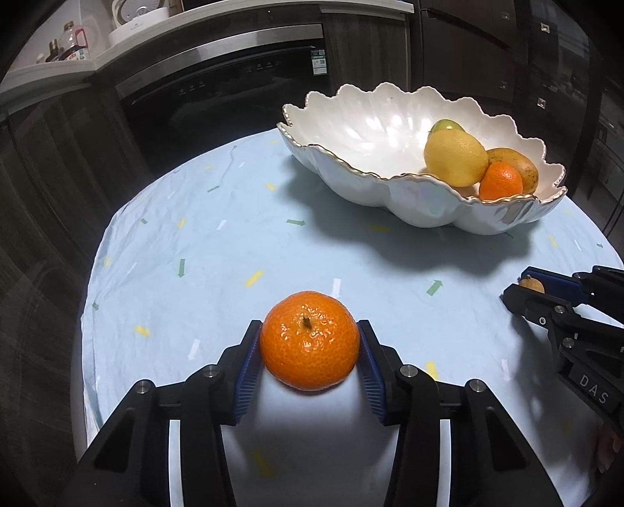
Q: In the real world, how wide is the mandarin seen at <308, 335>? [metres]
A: Somewhere near 0.044 metres.
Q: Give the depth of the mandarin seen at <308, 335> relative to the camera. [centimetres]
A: 9.2 centimetres or so.
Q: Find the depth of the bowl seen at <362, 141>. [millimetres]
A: It's roughly 260 millimetres from the lens.
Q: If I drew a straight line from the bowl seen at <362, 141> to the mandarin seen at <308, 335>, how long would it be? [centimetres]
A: I get 25.3 centimetres.
